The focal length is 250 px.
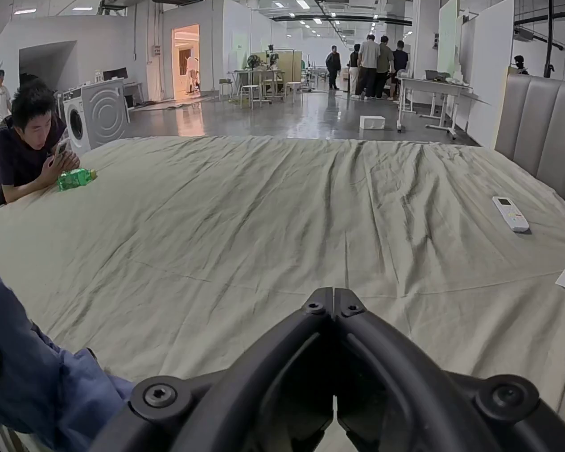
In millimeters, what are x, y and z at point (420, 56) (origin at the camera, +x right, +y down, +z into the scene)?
(2922, -3682, 4071)

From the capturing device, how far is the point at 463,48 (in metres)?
2.407

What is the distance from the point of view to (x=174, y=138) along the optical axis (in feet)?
3.595

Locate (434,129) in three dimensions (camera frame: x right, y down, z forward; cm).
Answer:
(220.0, -137.8, 302.9)

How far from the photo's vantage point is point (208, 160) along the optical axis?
0.800m

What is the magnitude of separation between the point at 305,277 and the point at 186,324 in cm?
17.7

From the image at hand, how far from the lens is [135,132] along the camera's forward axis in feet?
12.724

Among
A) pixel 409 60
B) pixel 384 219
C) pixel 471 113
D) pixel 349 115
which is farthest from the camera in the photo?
pixel 409 60

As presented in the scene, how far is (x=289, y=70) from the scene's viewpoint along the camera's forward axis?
6.118 m

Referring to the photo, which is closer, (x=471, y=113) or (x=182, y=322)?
(x=182, y=322)

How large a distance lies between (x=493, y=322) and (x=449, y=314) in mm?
65

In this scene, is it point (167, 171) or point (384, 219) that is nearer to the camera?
point (384, 219)

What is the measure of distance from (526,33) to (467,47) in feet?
21.564

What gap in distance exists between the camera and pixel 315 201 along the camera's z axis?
540mm

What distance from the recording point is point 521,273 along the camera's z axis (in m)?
0.287

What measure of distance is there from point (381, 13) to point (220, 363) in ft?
27.572

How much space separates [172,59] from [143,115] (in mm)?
2536

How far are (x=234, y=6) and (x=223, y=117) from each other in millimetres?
4465

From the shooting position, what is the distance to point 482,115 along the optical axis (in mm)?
2087

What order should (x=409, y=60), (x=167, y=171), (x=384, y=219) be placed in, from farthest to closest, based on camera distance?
1. (x=409, y=60)
2. (x=167, y=171)
3. (x=384, y=219)

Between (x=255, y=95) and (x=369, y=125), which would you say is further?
(x=255, y=95)

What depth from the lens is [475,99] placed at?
7.394 feet

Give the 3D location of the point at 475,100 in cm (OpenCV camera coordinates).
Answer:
(240.1, -153.9, 225.6)
